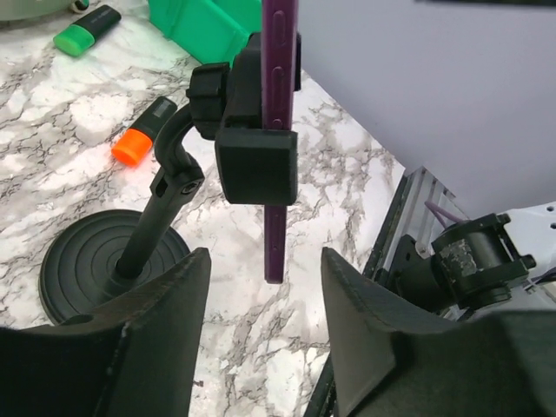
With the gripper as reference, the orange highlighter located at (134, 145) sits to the left.
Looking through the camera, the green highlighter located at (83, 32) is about 36 cm away.
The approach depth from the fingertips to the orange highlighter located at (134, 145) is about 17 cm.
